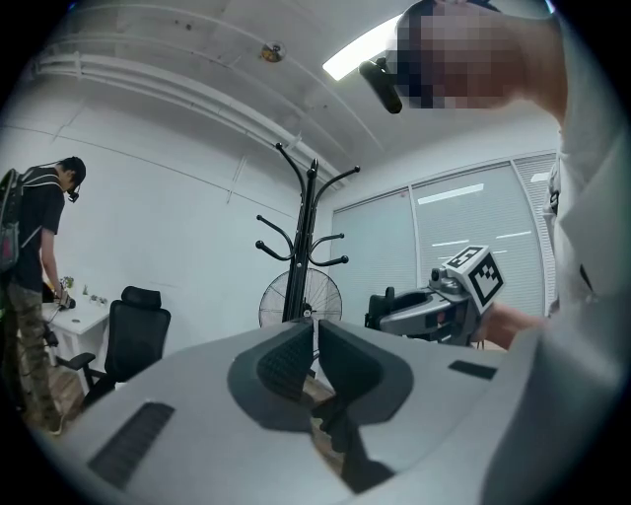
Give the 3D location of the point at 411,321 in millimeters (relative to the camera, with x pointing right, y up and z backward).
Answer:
(121, -87, -155)

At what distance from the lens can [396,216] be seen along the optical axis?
1428 millimetres

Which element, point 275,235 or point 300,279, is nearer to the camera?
point 300,279

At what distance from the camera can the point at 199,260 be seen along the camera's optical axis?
1.197 metres

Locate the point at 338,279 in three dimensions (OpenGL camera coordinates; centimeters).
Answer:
(30.0, -35.1, -178.9)

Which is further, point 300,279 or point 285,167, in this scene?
point 285,167

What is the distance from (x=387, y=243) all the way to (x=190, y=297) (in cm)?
199.1

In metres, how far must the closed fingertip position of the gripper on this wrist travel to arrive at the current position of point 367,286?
1.536

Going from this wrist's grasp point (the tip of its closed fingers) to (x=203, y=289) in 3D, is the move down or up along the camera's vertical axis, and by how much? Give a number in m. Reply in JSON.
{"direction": "down", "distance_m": 0.309}

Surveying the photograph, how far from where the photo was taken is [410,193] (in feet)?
4.400

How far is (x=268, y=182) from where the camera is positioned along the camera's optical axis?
5.871 ft

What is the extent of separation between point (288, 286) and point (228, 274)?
124.6 cm

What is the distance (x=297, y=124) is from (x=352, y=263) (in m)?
2.128

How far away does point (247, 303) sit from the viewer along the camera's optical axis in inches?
57.33

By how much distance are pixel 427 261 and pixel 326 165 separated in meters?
1.554

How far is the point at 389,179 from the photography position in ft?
5.183

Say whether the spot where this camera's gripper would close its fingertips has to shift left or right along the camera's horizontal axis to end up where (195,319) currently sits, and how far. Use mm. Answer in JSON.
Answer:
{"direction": "left", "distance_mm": 1112}

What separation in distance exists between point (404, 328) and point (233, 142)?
225.3 cm

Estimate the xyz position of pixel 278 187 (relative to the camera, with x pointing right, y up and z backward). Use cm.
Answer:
(-48.0, 85.3, -188.6)

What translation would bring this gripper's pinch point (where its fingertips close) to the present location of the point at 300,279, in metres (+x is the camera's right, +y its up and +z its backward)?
(-0.047, -0.027, -0.302)

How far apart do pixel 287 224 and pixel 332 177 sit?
899 mm

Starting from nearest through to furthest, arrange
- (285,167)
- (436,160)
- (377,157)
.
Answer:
(436,160) < (377,157) < (285,167)

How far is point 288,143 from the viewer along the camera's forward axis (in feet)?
4.709

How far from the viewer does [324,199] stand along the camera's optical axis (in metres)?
2.321

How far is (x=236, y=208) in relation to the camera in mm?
1486

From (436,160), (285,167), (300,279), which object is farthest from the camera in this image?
(285,167)

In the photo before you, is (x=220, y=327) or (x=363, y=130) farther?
(x=363, y=130)
